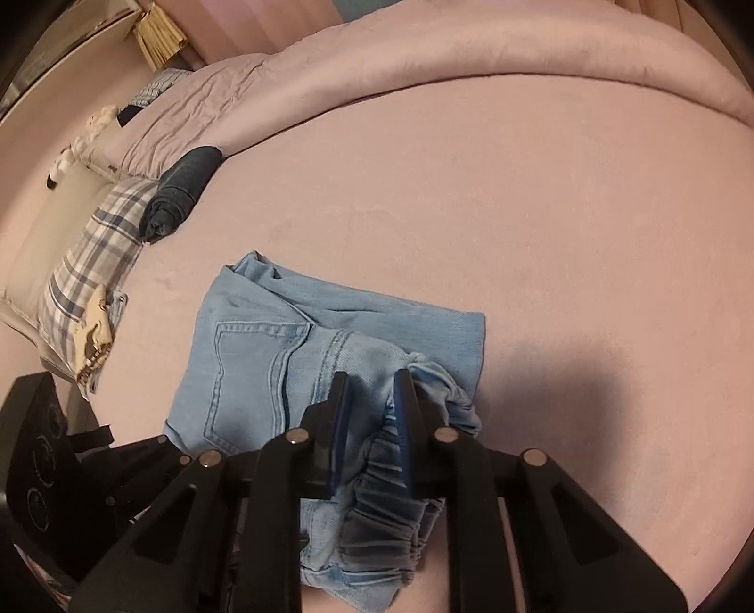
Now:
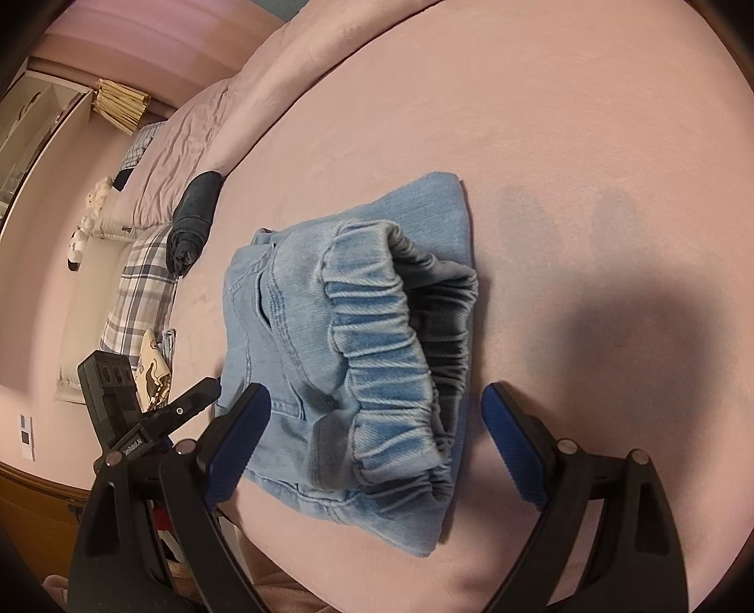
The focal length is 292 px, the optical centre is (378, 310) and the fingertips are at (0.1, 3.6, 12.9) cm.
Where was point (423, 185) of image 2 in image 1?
[455, 324]
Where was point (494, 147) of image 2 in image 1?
[526, 292]
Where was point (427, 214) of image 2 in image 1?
[449, 350]
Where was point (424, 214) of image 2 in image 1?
[446, 349]
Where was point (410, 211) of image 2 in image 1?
[435, 340]
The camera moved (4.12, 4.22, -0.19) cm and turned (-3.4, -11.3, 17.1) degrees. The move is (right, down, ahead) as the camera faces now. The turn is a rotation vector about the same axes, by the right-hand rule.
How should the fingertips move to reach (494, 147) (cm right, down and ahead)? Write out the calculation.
Same point in image 1: (526, 292)
Lens distortion: significant, but it mostly cancels in the depth
With the camera's turn undone = (526, 292) rotated by (3.4, 11.3, -17.1) degrees = (592, 213)
Disparity in x = 592 − 494 = 98 px
Pixels from centre = 592 − 378 = 214 px
Depth = (focal length × move right − pixels from centre × move ahead) / disparity = (292 × 4.12 − 214 × (-0.19)) / 98 = (1203.04 − (-40.66)) / 98 = 1243.7 / 98 = 12.7 cm
Right of the camera ≈ 6.1 cm
Down from the camera ≈ -8.5 cm
From the fingertips = (right, down, depth) − fingertips = (6.1, -8.5, 12.7) − (0.1, 3.6, 12.9) = (6.0, -12.1, -0.2) cm
If I closed now, would that point be between the fingertips? no
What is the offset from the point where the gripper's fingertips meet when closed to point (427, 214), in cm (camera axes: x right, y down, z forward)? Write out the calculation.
Same point in image 1: (449, 350)
Lens distortion: small
With the camera's turn undone = (449, 350) rotated by (3.4, 11.3, -17.1) degrees = (520, 302)
Disparity in x = 520 − 427 = 93 px
Pixels from centre = 520 − 378 = 142 px
Depth = (focal length × move right − pixels from centre × move ahead) / disparity = (292 × 4.12 − 142 × (-0.19)) / 93 = (1203.04 − (-26.98)) / 93 = 1230.02 / 93 = 13.2 cm
Right of the camera ≈ 2.3 cm
Down from the camera ≈ -4.5 cm
From the fingertips = (right, down, depth) − fingertips = (2.3, -4.5, 13.2) − (0.1, 3.6, 12.9) = (2.2, -8.1, 0.3) cm
If I closed now, would that point be between the fingertips? no
